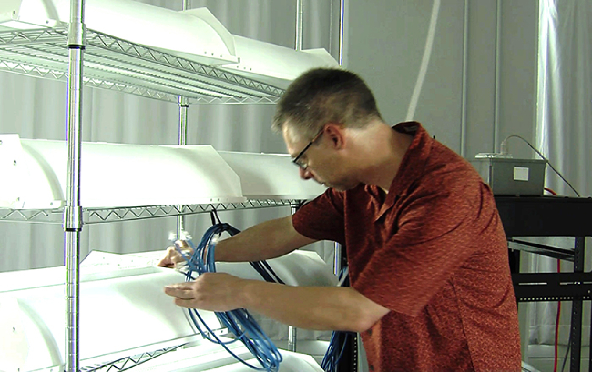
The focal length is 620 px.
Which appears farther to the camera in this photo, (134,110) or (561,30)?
(561,30)

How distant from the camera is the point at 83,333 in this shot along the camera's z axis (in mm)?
1284

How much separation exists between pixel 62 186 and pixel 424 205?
707 millimetres

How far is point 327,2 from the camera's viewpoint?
3.58m

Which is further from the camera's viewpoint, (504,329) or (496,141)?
(496,141)

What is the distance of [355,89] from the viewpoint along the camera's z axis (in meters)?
1.35

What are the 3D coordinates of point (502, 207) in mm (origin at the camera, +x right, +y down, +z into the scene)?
(683, 73, 2064)

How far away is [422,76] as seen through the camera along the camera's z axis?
3.59 metres

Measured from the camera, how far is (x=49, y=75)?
197 centimetres

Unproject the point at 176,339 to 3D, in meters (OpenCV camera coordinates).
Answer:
(-0.28, 0.36, 1.46)

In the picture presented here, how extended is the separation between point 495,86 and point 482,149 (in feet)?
1.24

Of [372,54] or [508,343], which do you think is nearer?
[508,343]

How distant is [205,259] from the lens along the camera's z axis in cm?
160

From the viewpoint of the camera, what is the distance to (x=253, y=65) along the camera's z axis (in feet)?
5.57

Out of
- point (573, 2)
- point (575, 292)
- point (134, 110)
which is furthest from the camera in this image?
point (573, 2)

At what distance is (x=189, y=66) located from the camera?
5.14 ft

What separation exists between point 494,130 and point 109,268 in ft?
8.55

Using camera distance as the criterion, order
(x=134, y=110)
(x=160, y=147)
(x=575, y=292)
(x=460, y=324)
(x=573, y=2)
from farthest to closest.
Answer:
(x=573, y=2)
(x=134, y=110)
(x=575, y=292)
(x=160, y=147)
(x=460, y=324)

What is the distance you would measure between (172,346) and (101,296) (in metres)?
0.21

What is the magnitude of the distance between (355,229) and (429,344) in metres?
0.35

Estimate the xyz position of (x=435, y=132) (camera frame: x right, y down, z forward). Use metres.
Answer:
(0.81, -0.31, 3.61)

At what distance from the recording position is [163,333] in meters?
1.43

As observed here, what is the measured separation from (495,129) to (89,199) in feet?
9.53
